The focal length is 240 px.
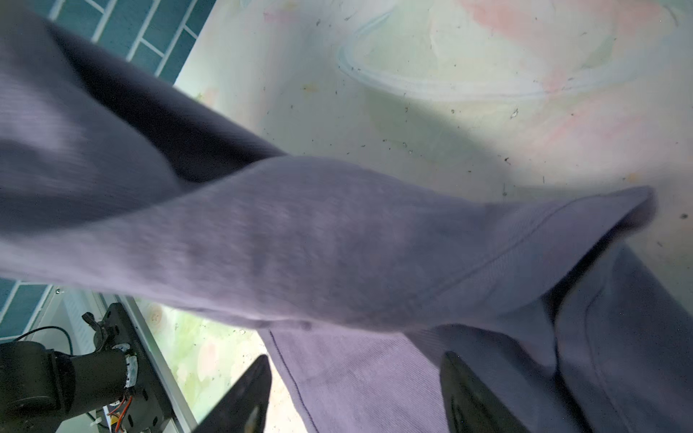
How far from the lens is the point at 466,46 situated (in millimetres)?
223

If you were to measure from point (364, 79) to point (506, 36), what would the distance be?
0.131 metres

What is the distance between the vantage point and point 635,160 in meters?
0.163

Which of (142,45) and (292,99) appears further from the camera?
(142,45)

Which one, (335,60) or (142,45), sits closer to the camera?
(335,60)

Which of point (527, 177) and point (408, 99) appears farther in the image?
point (408, 99)

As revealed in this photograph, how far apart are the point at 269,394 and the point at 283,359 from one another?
0.170m

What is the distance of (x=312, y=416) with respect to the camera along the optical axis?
0.220m

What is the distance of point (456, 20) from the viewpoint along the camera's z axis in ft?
0.758

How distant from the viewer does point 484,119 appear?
0.206m

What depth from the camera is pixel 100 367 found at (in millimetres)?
293

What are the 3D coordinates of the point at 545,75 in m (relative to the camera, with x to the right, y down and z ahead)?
(0.157, -0.108, 0.193)

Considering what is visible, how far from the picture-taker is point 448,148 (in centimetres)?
21.5

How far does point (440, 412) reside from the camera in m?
0.179

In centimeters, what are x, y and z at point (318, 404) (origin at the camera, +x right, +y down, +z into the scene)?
(-2.6, 15.3, 21.9)

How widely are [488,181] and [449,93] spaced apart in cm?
8.5

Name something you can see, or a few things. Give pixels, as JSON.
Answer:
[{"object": "trousers", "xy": [338, 244]}]

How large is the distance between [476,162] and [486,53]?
0.095 m
